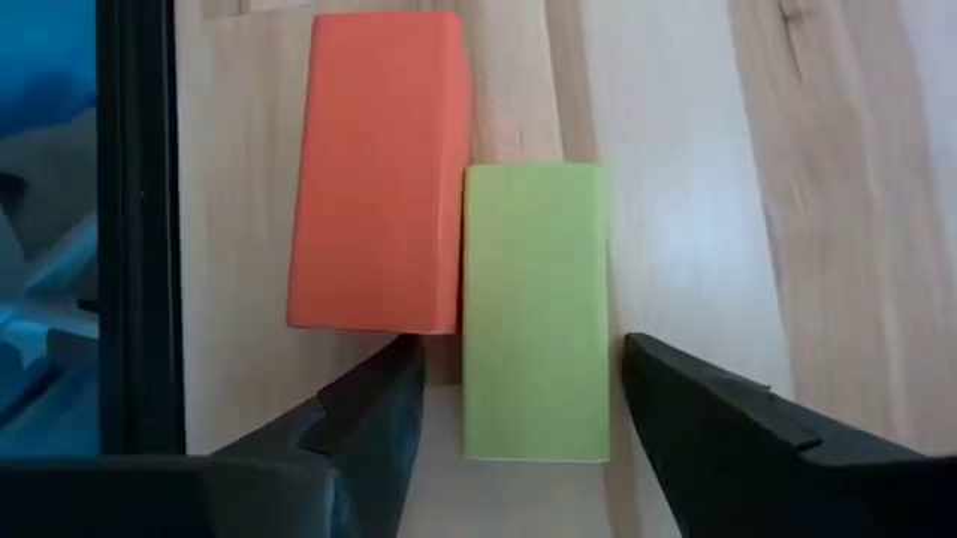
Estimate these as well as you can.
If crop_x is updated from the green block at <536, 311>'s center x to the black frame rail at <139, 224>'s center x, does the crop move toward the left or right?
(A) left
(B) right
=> A
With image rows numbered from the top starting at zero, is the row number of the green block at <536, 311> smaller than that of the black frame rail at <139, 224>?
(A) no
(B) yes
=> A
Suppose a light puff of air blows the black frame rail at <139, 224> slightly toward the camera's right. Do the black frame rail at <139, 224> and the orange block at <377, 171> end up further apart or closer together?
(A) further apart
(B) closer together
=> B
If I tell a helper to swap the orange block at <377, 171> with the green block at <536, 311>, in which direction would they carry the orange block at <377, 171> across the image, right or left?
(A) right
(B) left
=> A
